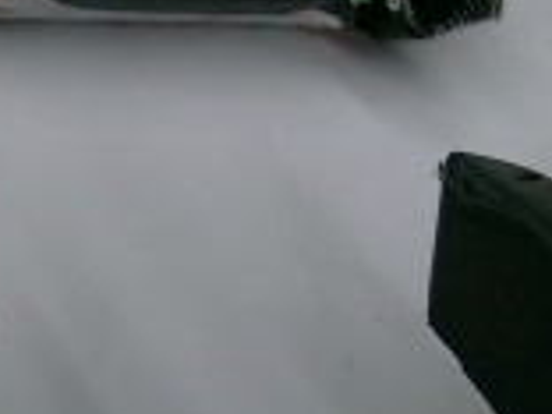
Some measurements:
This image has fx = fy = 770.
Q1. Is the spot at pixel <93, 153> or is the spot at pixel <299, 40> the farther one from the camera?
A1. I'd go with the spot at pixel <299, 40>.

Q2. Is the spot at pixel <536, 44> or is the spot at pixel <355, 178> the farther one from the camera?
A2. I'd go with the spot at pixel <536, 44>.

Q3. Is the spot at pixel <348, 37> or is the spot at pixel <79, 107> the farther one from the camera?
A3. I'd go with the spot at pixel <348, 37>.

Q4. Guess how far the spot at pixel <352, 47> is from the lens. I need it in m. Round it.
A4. 0.23 meters.

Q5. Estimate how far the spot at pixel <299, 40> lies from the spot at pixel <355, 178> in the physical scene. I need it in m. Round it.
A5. Roughly 0.05 meters.

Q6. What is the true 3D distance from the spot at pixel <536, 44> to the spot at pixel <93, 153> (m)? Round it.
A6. 0.14 meters

